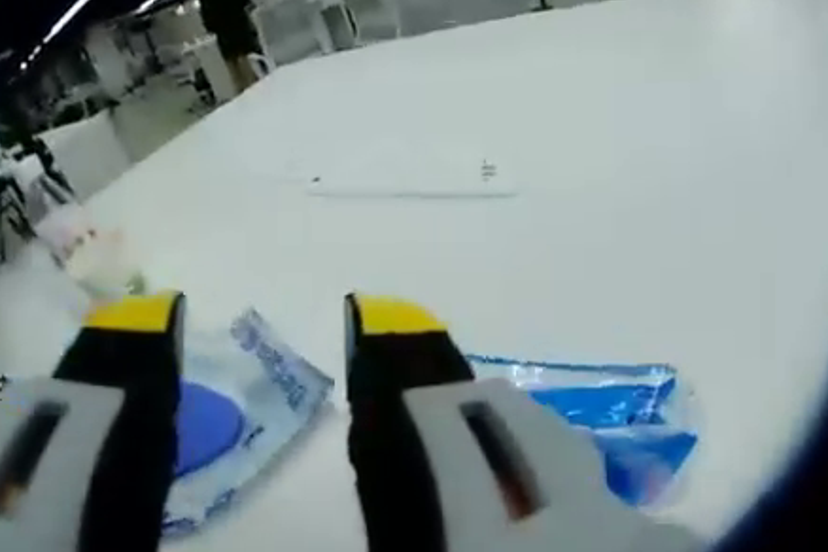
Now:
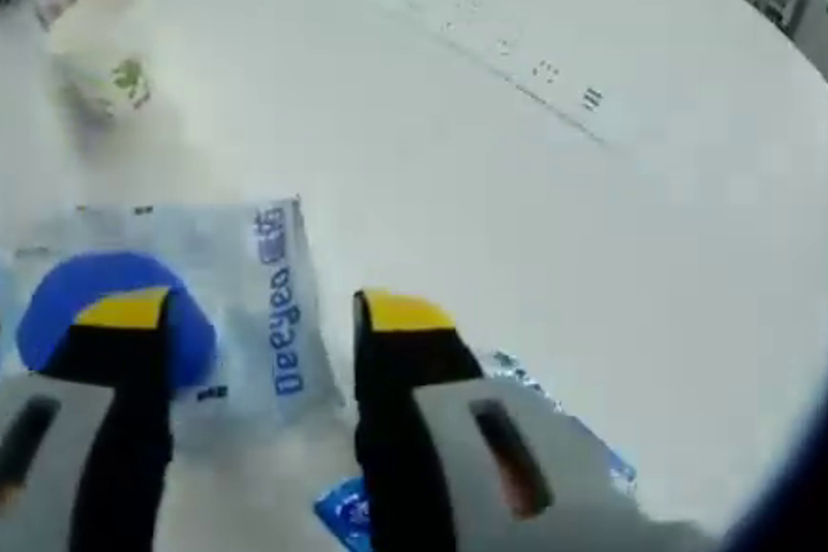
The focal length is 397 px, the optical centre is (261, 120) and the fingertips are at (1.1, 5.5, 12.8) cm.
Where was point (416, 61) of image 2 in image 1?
[351, 215]
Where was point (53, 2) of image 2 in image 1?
[65, 245]
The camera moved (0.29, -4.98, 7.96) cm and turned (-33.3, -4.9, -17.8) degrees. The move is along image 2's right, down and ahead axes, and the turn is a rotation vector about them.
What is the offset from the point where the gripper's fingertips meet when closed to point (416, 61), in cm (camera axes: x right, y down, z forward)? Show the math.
Same point in image 1: (351, 215)
Lens distortion: too large to triangulate
Depth by eye ~ 27.3 cm
Right of the camera ~ 11.4 cm
Down from the camera ~ -4.3 cm
Offset = (right, down, depth) - fingertips = (11.4, -4.3, 27.3) - (1.1, 5.5, 12.8) = (10.3, -9.8, 14.5) cm
Would the fingertips close on that exact spot? no
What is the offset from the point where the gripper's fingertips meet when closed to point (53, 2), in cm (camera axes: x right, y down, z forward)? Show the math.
Same point in image 1: (65, 245)
Lens distortion: significant, but it mostly cancels in the depth
With the camera's turn undone = (65, 245) rotated by (33.3, 4.9, 17.8) degrees = (108, -51)
Shift in x = 108 - 53 = 55 px
Pixels from centre = 108 - 261 = -153 px
Depth = (focal length * move right - pixels from centre * move ahead) / shift = (397 * 0.29 - (-153) * 7.96) / 55 = (115.13 - (-1217.88)) / 55 = 1333.01 / 55 = 24.2 cm
Right of the camera ~ -14.5 cm
Down from the camera ~ -8.2 cm
Offset = (right, down, depth) - fingertips = (-14.5, -8.2, 24.2) - (1.1, 5.5, 12.8) = (-15.6, -13.7, 11.4) cm
Would the fingertips close on that exact spot? no
